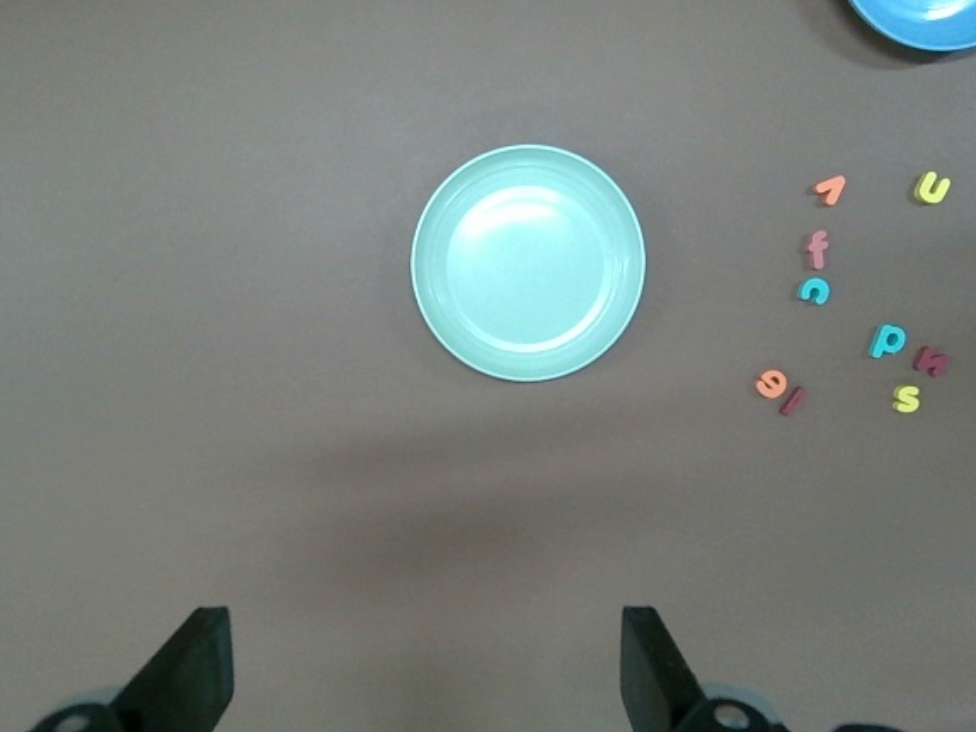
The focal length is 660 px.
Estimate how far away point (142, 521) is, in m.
0.610
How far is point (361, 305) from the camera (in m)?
0.583
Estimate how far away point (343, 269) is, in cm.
57.8
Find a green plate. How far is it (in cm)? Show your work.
Location: (527, 245)
Endpoints: (528, 145), (528, 380)
Size in the image = 380 - 145 = 235 px
Actual size ≈ 19.7 cm
Distance = focal length × actual size / size in the image = 660 × 19.7 / 235 = 55.3 cm
